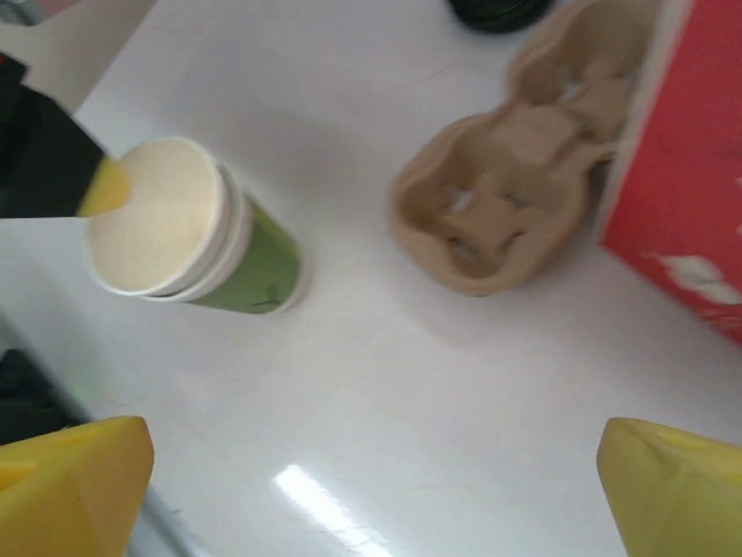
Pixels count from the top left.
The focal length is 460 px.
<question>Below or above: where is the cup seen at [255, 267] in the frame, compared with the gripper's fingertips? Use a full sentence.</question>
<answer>The cup seen at [255, 267] appears above the gripper's fingertips in the frame.</answer>
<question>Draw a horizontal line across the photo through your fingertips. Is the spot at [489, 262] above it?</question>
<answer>Yes.</answer>
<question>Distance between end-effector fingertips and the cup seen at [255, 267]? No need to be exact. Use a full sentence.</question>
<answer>The Euclidean distance from the gripper fingertips to the cup seen at [255, 267] is 19 cm.</answer>
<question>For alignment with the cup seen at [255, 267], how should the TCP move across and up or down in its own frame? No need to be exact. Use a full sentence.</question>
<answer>In the end effector's frame, pointing the fingers straight at the cup seen at [255, 267] calls for a shift of 7 cm to the left and 4 cm down.</answer>
